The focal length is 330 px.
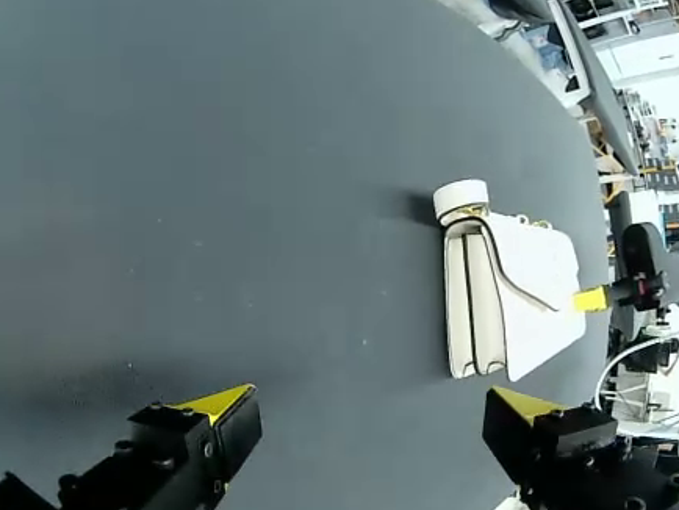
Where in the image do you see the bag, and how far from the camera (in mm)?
(504, 291), 233 mm

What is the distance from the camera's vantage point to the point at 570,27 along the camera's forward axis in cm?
106.5

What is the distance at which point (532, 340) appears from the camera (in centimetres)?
25.0

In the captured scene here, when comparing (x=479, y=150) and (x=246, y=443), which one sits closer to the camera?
(x=246, y=443)

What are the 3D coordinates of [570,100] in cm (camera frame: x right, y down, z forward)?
(105.5, -75.7, 115.6)

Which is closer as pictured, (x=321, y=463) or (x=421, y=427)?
(x=321, y=463)

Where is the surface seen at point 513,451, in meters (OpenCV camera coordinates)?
(0.050, 0.057, 0.074)

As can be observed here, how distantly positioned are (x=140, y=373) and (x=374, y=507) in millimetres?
207

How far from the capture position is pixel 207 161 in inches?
6.93

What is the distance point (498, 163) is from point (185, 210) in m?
0.332

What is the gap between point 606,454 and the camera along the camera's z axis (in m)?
0.050

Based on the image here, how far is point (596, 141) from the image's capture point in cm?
373.2

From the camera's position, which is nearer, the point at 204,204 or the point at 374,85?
the point at 204,204

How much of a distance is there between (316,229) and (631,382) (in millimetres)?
5208

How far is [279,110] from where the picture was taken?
0.667 feet

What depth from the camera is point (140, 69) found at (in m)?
0.153

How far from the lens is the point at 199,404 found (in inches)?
3.42

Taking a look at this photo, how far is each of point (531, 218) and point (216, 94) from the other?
1.269 ft
